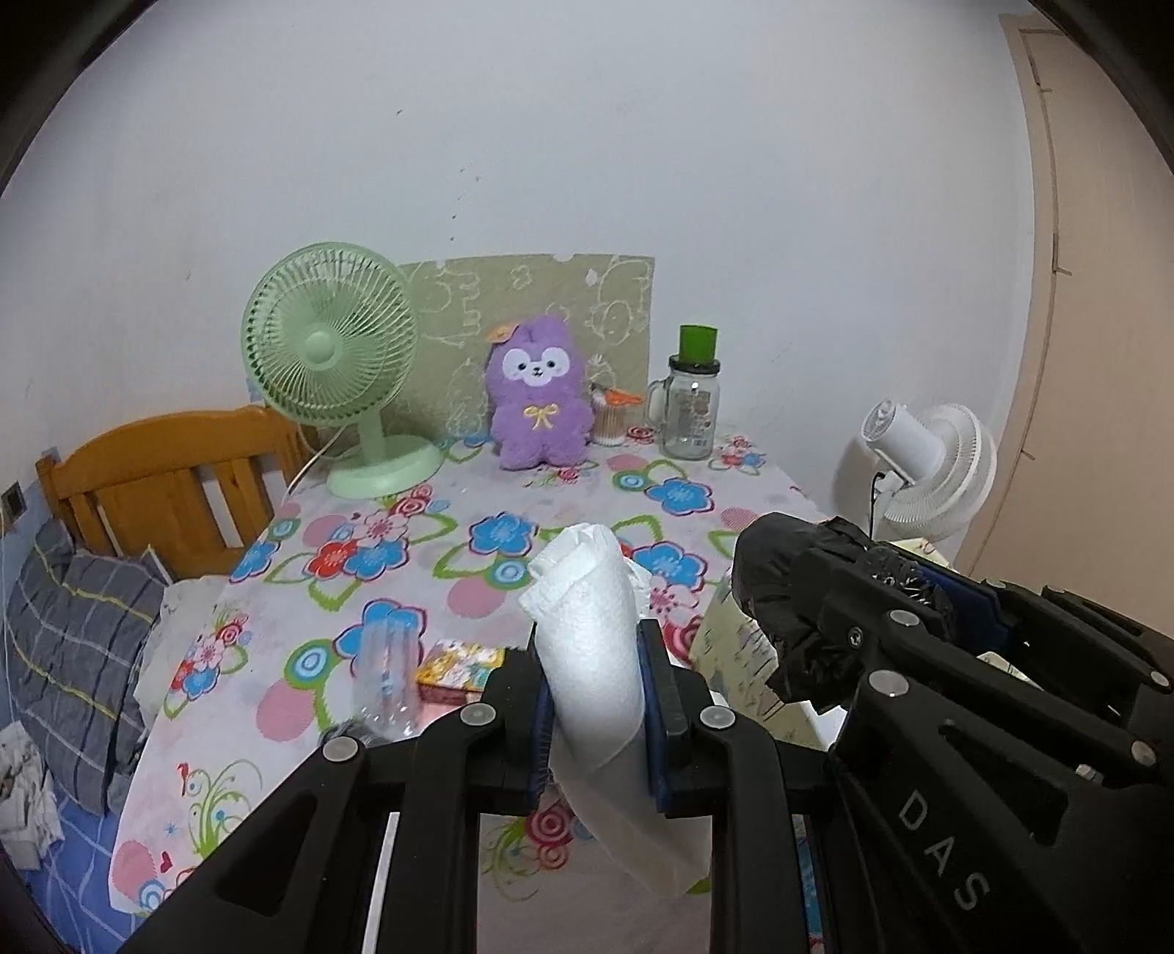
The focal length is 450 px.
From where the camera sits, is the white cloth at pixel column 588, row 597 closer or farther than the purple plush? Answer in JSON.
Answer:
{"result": "closer"}
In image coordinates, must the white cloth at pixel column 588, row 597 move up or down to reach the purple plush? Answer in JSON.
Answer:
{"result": "up"}
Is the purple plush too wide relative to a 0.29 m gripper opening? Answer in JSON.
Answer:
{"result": false}
